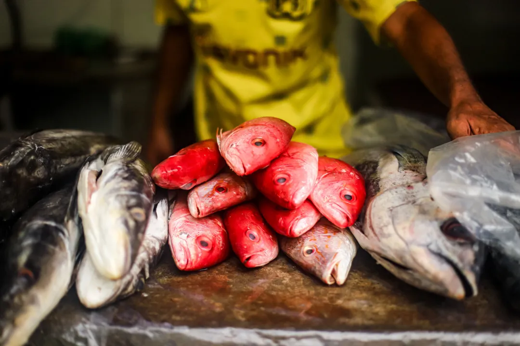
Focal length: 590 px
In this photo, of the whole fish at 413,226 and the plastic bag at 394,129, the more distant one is the plastic bag.
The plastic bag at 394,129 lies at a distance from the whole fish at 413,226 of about 0.513 m.
